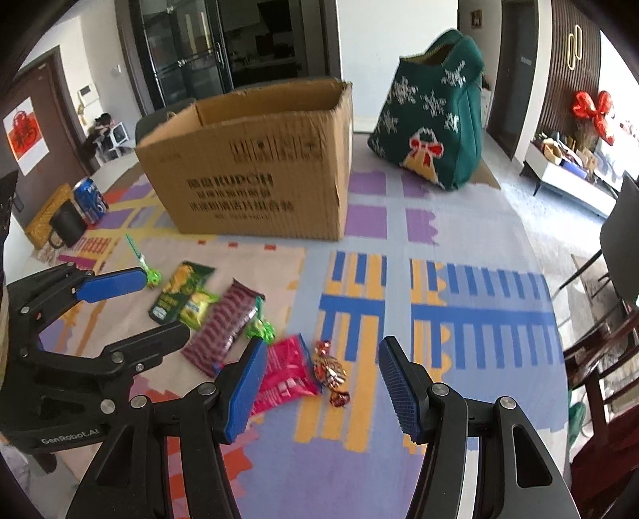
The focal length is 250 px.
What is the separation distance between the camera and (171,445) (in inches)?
5.99

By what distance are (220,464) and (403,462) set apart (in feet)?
0.53

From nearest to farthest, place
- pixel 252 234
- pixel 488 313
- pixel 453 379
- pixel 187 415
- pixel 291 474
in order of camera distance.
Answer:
pixel 187 415 < pixel 291 474 < pixel 453 379 < pixel 488 313 < pixel 252 234

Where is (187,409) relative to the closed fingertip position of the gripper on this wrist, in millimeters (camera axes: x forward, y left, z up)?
(-67, 45, -7)

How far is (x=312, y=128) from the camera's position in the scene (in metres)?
0.17

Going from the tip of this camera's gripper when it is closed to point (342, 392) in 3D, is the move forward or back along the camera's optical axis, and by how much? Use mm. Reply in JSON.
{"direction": "forward", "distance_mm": 36}

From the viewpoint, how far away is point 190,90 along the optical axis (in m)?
1.21

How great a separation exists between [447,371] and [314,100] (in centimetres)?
33.9

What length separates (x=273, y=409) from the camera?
177mm

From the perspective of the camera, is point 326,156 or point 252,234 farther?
point 252,234

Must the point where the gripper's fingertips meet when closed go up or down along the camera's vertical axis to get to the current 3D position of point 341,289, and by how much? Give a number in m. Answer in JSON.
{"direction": "up", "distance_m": 0.022}

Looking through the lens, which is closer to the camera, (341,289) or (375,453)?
(375,453)

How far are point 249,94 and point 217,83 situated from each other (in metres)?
1.53

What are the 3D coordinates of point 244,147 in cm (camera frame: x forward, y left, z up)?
(18.5, 6.8, 11.1)

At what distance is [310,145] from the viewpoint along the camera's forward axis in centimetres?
17.8

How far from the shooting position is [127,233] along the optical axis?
34.0 centimetres

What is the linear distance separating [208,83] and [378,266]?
1.81 m

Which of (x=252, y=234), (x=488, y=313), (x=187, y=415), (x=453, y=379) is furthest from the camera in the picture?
(x=252, y=234)

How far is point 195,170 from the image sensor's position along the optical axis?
0.21 m

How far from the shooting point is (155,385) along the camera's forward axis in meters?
0.19

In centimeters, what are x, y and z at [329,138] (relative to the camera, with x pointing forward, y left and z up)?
(17.2, -0.5, 10.7)

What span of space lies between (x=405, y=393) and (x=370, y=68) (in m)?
1.42

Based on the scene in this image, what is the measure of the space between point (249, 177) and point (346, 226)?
0.425 feet

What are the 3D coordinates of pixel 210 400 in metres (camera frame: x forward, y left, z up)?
(0.069, 0.038, -0.042)

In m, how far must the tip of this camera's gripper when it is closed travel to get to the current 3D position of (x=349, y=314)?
0.10

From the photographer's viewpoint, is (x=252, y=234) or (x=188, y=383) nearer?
(x=188, y=383)

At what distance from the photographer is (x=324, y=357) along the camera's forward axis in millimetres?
185
